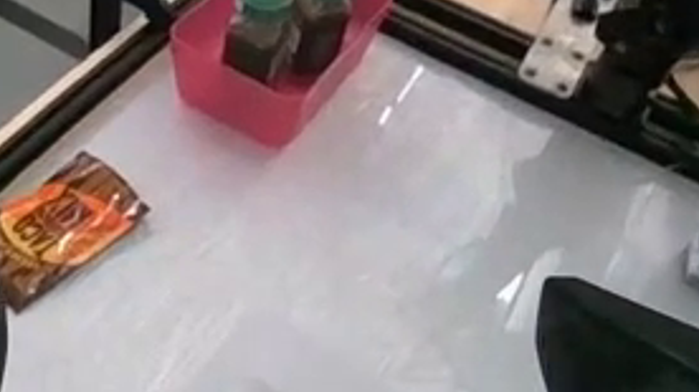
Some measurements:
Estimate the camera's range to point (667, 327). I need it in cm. 9.7
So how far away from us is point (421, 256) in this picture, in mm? 646
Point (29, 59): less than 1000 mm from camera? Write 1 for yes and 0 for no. 0
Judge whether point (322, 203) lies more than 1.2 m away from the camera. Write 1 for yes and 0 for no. 0
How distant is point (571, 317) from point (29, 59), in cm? 195.2
